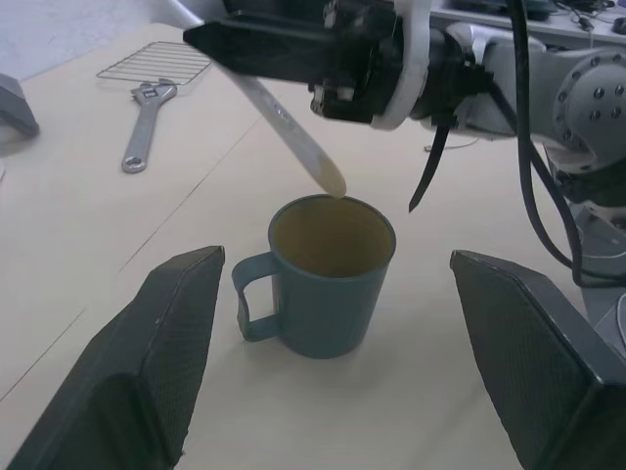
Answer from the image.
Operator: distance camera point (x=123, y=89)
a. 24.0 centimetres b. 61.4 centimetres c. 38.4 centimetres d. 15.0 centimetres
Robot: b.
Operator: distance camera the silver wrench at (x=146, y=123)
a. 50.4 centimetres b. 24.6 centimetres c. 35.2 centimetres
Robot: a.
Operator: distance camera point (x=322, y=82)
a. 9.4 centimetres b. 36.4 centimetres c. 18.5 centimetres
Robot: c.
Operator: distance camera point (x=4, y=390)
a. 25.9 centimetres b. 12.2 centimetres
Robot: a.
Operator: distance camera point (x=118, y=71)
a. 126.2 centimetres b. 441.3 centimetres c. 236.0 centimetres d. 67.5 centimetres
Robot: d.
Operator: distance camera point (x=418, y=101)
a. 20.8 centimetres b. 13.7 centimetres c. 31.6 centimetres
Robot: a.
